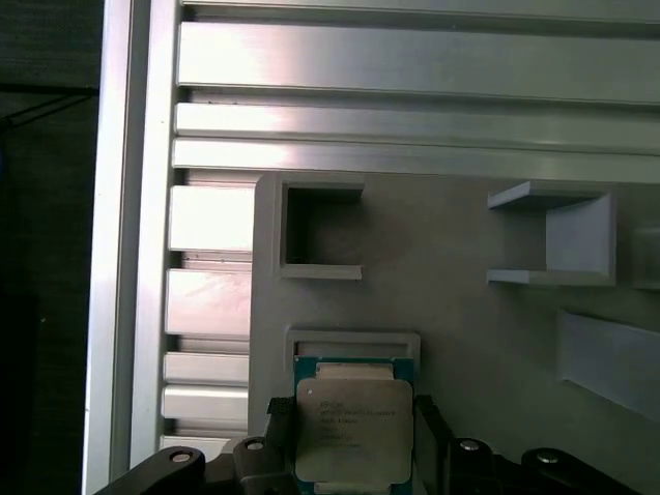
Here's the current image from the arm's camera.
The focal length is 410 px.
**Question:** What depth would a depth sensor at the camera report for point (552, 473)? Measure in centimeters. Tell me briefly.
**Answer:** The camera is separated from point (552, 473) by 10.1 cm.

**Question:** For my depth test, please say which of point (365, 414) and point (239, 411) is the farther object. Tell me briefly.
**Answer:** Of point (365, 414) and point (239, 411), the more remote from the camera is point (239, 411).

**Question:** How far would I have to move to get from point (56, 303) to point (148, 313) in a straight line? Measure in centimeters. Tell me briefly.
**Answer:** Taking depth into account, point (56, 303) and point (148, 313) are 104.4 cm apart.

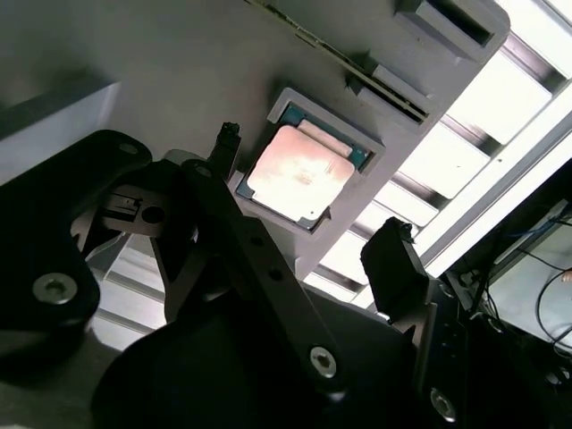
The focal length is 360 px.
**Question:** What depth would a depth sensor at the camera report for point (62, 228)? Measure in centimeters. Tell me briefly.
**Answer:** The camera is separated from point (62, 228) by 6.9 cm.

**Question:** For my depth test, please say which of point (417, 228) and point (361, 372) is the farther object. Tell me briefly.
**Answer:** Of point (417, 228) and point (361, 372), the more remote from the camera is point (417, 228).

**Question:** How far would I have to move to get from point (62, 228) to point (428, 341) in a straight line? Measure in centimeters. Tell me briefly.
**Answer:** Taking depth into account, point (62, 228) and point (428, 341) are 8.3 cm apart.

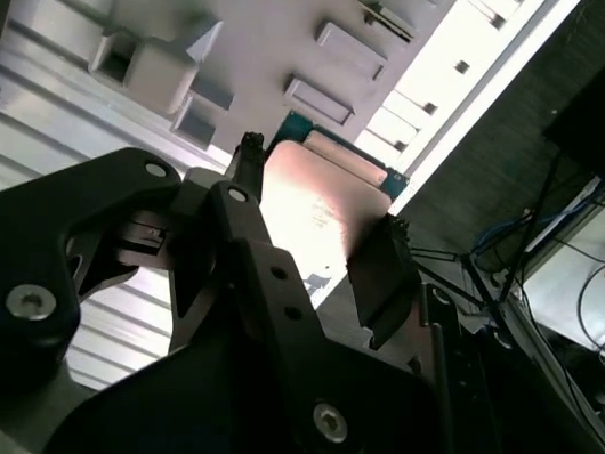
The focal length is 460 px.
**Question:** What depth would a depth sensor at the camera report for point (48, 370)? Measure in centimeters. Tell me briefly.
**Answer:** The camera is separated from point (48, 370) by 6.1 cm.

**Question:** For my depth test, please say which of point (581, 10) and point (72, 254) is the farther object. Tell me briefly.
**Answer:** Of point (581, 10) and point (72, 254), the more remote from the camera is point (581, 10).

**Question:** How far would I have to move to get from point (430, 356) to point (72, 254) in a straight line? Measure in centimeters. Tell me briefly.
**Answer:** Taking depth into account, point (430, 356) and point (72, 254) are 7.2 cm apart.

